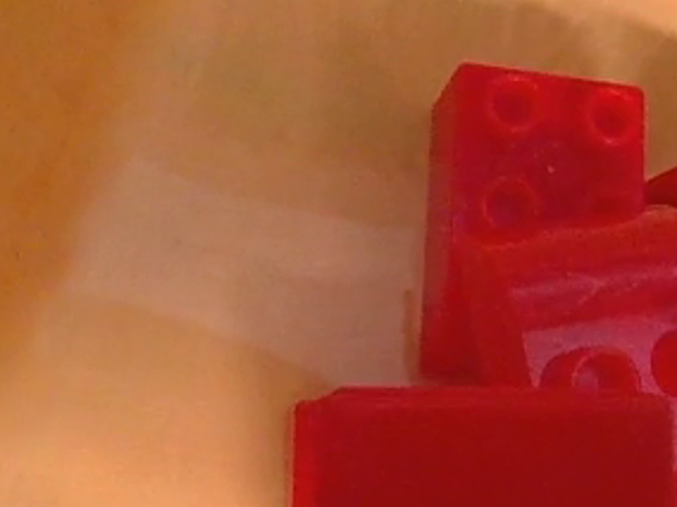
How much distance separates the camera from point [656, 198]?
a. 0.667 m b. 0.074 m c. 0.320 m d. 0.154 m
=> d
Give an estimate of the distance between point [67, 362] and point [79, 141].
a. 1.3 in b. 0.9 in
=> a
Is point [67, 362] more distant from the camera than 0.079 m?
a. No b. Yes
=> b
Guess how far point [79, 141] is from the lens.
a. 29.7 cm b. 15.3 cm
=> b
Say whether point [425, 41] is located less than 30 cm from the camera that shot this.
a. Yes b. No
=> a
